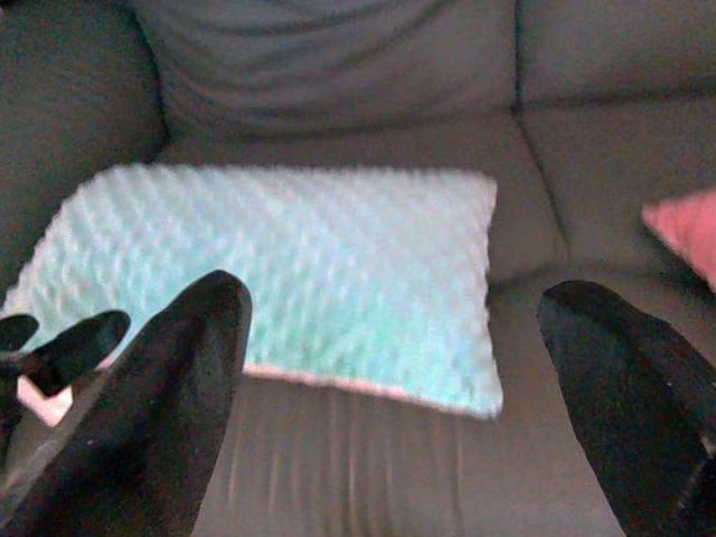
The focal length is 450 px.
(1) Less than 80 centimetres between the lens and the spot at pixel (106,175)?
Solution: yep
(2) Please verify whether the lens is less than 20 centimetres from the spot at pixel (358,82).
Solution: nope
(3) Could you estimate how far the spot at pixel (235,366) is from the camera? Give it in cm.
Solution: 9.0 centimetres
(4) Give me the depth of the spot at pixel (185,49). Give it in cm.
Solution: 55.3 centimetres
(5) What margin of depth does the spot at pixel (621,266) have over the spot at pixel (604,398)? Give it in cm.
Solution: 37.1 centimetres
(6) What's the distance from my viewpoint to the spot at pixel (281,65)? Give it in cm.
Solution: 54.8 centimetres
